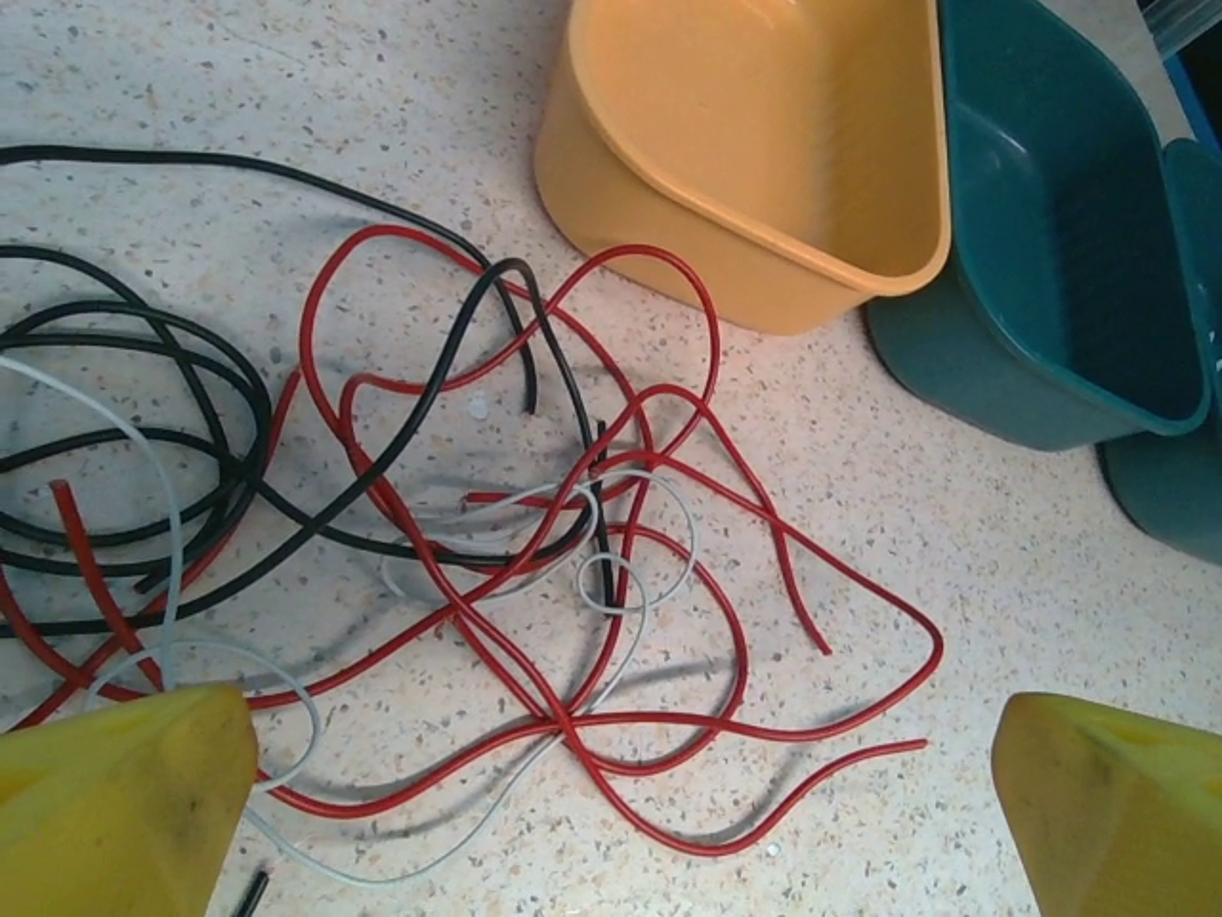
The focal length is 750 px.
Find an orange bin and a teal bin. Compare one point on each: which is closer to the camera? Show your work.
Orange bin: pixel (760, 138), depth ≈ 35.5 cm
Teal bin: pixel (1051, 335), depth ≈ 40.8 cm
Depths: 35.5 < 40.8
Closer to the camera: orange bin
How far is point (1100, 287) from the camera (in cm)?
40.1
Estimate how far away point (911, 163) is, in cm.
31.2
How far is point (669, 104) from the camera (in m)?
0.333
